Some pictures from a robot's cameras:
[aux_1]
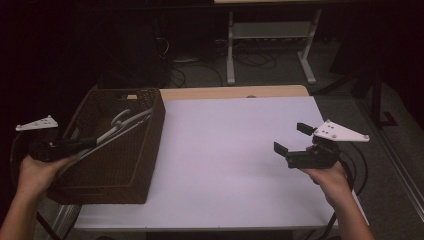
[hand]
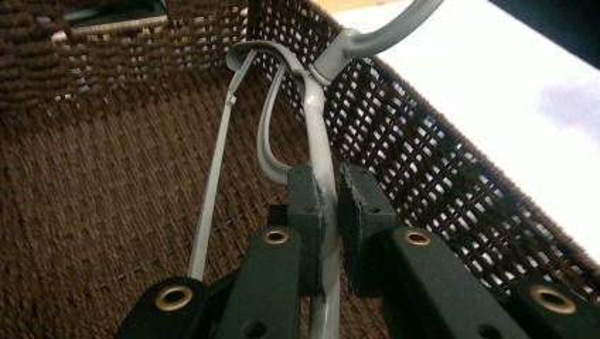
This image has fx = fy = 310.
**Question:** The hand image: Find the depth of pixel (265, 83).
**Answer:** 340 mm

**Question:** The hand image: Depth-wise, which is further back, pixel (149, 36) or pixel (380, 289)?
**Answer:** pixel (149, 36)

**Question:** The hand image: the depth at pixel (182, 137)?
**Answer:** 285 mm

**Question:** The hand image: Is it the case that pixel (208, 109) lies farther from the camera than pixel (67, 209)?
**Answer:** yep

